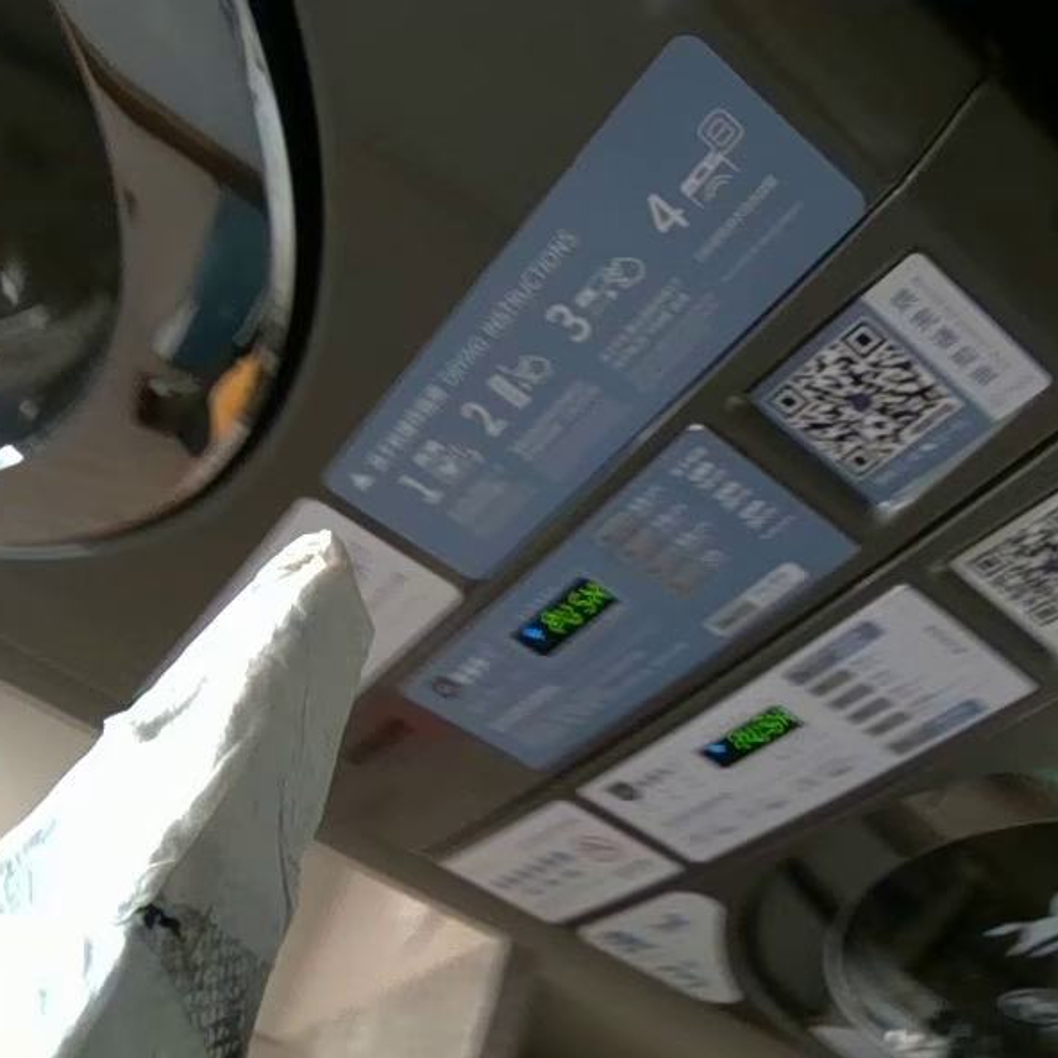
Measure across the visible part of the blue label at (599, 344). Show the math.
Actual size ≈ 9.6 cm
Edges: (502, 252), (664, 406)
Size in pixels = √((664 - 502)² + (406 - 252)²) = 224 px
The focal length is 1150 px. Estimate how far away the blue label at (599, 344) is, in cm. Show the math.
Distance from the camera = focal length × actual size / size in pixels = 1150 × 9.6 / 224 = 49.3 cm
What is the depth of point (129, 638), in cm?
79.7
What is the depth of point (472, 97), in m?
0.439
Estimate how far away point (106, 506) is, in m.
0.673
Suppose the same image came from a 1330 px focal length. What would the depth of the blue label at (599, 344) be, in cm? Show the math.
Distance from the camera = focal length × actual size / size in pixels = 1330 × 9.6 / 224 = 57.0 cm
